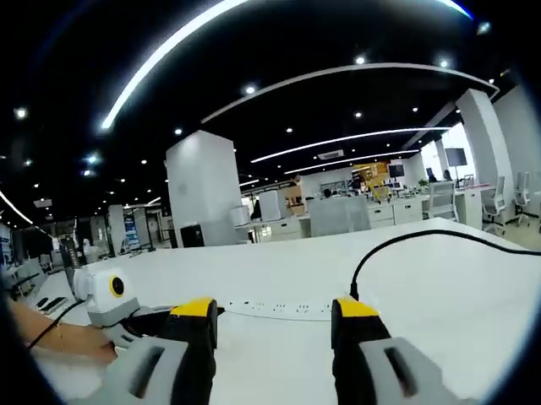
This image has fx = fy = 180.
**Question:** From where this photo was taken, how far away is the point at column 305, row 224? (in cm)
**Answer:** Depth: 231.5 cm.

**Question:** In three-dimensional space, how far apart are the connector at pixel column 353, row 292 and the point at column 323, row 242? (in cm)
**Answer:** I get 49.7 cm.

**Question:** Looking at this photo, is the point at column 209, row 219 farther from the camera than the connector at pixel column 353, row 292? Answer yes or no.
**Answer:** Yes

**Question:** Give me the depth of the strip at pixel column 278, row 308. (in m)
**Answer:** The camera is 0.285 m from the strip at pixel column 278, row 308.

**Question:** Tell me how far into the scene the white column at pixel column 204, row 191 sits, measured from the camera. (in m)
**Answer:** The depth is 2.697 m.

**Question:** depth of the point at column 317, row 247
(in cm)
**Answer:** Roughly 65.4 cm from the viewpoint.

